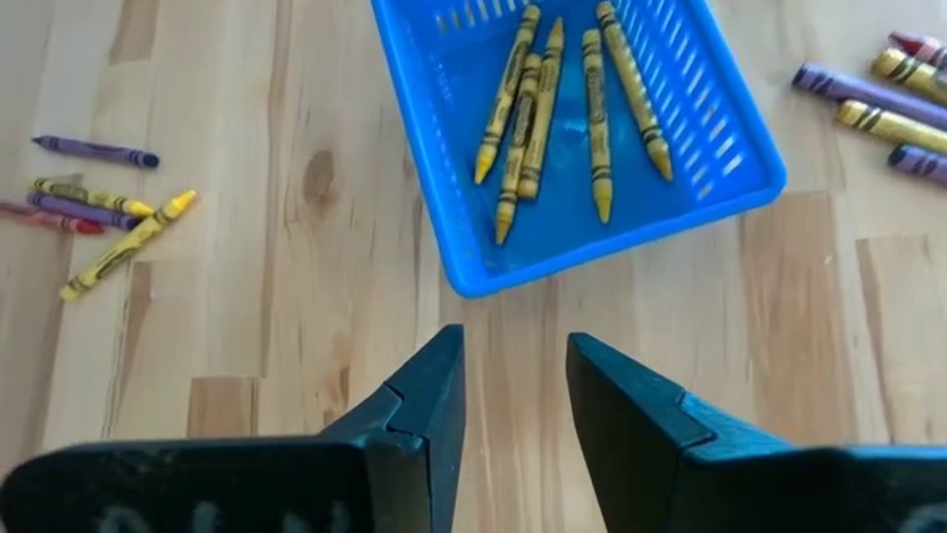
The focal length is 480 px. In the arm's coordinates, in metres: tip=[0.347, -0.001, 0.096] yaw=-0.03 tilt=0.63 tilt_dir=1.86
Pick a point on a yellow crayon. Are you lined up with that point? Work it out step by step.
Yellow crayon: pixel (153, 224)
Spot straight below the gripper: (558, 364)
Error right in the picture ≈ -0.214 m
Error up in the picture ≈ 0.073 m
Picture right, in the arm's axes = (cos(yaw), sin(yaw)) = (cos(-0.03), sin(-0.03)) = (1.000, -0.030)
Picture up, in the arm's axes = (-sin(yaw), cos(yaw)) = (0.030, 1.000)
Move = error right × picture right + error up × picture up = -0.214 × (1.000, -0.030) + 0.073 × (0.030, 1.000) = (-0.212, 0.079) m
Goal = tip + move = (0.347, -0.001) + (-0.212, 0.079) = (0.135, 0.078) m
Distance to move = √((-0.212)² + 0.079²) = 0.226 m
Lined up (within 0.02 m)? 0.226 ≥ 0.02, so no
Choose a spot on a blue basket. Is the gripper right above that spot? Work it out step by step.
Blue basket: pixel (446, 36)
Spot straight below the gripper: (558, 364)
Error right in the picture ≈ -0.049 m
Error up in the picture ≈ 0.159 m
Picture right, in the arm's axes = (cos(yaw), sin(yaw)) = (cos(-0.03), sin(-0.03)) = (1.000, -0.030)
Picture up, in the arm's axes = (-sin(yaw), cos(yaw)) = (0.030, 1.000)
Move = error right × picture right + error up × picture up = -0.049 × (1.000, -0.030) + 0.159 × (0.030, 1.000) = (-0.044, 0.160) m
Goal = tip + move = (0.347, -0.001) + (-0.044, 0.160) = (0.303, 0.159) m
Distance to move = √((-0.044)² + 0.160²) = 0.166 m
Lined up (within 0.02 m)? 0.166 ≥ 0.02, so no
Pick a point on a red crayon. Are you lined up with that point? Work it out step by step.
Red crayon: pixel (922, 46)
Spot straight below the gripper: (558, 364)
Error right in the picture ≈ 0.152 m
Error up in the picture ≈ 0.127 m
Picture right, in the arm's axes = (cos(yaw), sin(yaw)) = (cos(-0.03), sin(-0.03)) = (1.000, -0.030)
Picture up, in the arm's axes = (-sin(yaw), cos(yaw)) = (0.030, 1.000)
Move = error right × picture right + error up × picture up = 0.152 × (1.000, -0.030) + 0.127 × (0.030, 1.000) = (0.156, 0.122) m
Goal = tip + move = (0.347, -0.001) + (0.156, 0.122) = (0.503, 0.121) m
Distance to move = √(0.156² + 0.122²) = 0.198 m
Lined up (within 0.02 m)? 0.198 ≥ 0.02, so no
